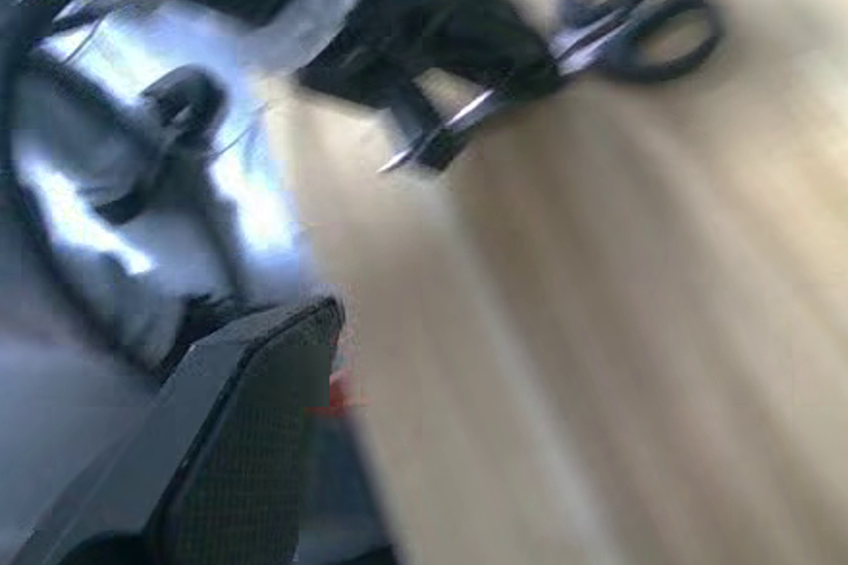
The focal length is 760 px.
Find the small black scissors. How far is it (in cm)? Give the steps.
Location: (608, 35)
Endpoints: (559, 11), (717, 11)
Apparent size = 717 − 559 = 158 px
True size ≈ 5.7 cm
Depth = focal length × true size ÷ apparent size = 760 × 5.7 ÷ 158 = 27.4 cm
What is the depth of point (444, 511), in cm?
21.1
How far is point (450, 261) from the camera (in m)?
0.248
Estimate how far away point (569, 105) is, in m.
0.268
